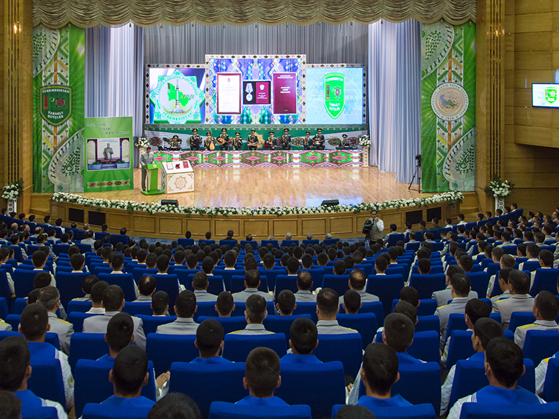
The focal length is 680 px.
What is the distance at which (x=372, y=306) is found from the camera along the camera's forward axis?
20.2ft

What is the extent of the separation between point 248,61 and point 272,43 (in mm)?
1431

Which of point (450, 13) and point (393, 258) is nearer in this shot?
point (393, 258)

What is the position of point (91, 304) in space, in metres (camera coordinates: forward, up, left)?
(6.22, -0.88, 1.73)

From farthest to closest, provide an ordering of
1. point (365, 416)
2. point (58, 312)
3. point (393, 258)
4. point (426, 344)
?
1. point (393, 258)
2. point (58, 312)
3. point (426, 344)
4. point (365, 416)

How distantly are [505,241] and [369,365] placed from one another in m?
8.26

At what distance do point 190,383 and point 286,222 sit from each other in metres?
12.0

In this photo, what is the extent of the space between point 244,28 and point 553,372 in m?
26.1

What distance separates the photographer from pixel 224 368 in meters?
3.76

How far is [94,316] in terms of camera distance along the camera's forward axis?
5199mm

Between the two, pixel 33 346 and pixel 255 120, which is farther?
pixel 255 120

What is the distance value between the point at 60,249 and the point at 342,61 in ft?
63.5

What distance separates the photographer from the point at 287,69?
27.8 m

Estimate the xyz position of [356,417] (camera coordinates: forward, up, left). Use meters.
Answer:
(2.40, -0.74, -0.27)

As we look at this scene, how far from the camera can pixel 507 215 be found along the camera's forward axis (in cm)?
1511

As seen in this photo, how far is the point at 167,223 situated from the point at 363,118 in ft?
45.1

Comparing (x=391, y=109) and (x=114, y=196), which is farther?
(x=391, y=109)

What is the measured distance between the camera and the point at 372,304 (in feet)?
20.2

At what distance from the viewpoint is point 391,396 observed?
11.1 ft

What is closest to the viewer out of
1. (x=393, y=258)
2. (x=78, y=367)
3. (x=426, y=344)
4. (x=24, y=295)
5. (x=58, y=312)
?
(x=78, y=367)

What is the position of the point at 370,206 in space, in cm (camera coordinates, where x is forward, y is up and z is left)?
(1602, 7, -216)

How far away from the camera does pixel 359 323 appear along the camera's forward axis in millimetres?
5324

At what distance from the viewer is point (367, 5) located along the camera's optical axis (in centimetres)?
1757
